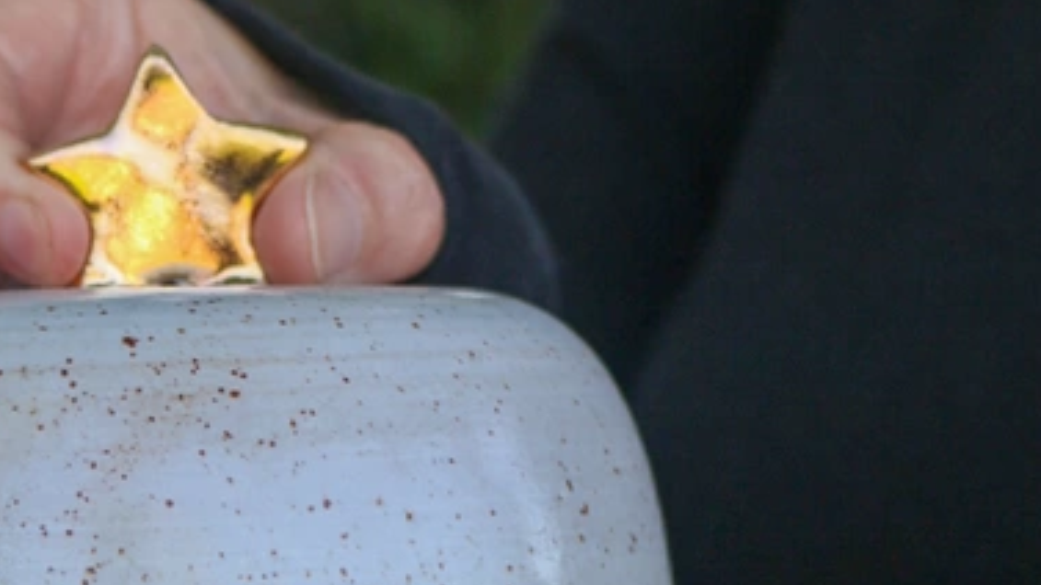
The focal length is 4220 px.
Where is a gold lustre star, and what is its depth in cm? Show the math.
Pixel: (172, 189)
Edges: (84, 208), (307, 147)
Apparent span = sqrt((307 - 84)^2 + (208 - 147)^2) = 231 px
Real span ≈ 3.3 cm
Distance = focal length * real span / apparent span = 4220 * 3.3 / 231 = 60.3 cm
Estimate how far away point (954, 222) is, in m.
0.666
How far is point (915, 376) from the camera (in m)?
0.658
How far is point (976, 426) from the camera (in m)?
0.647
